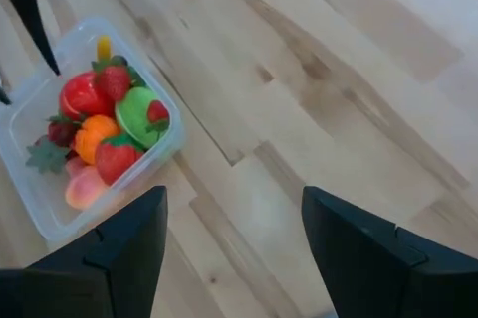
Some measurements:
Question: Which direction of camera yaw, left or right, would bring the produce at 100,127 closer to the middle of the image?
[a] left [b] right
Answer: a

Question: After turning the picture upside down, would the produce end up nearer the bottom edge than the red strawberry at 113,77?
[a] no [b] yes
Answer: a

Question: Pulling the produce to centre it in the picture: is the trailing edge its right or left side?
[a] right [b] left
Answer: b

Question: Which side should I shove the red strawberry at 113,77 from, right or left, so it slides out of the frame across the closer side edge?
[a] left [b] right
Answer: b

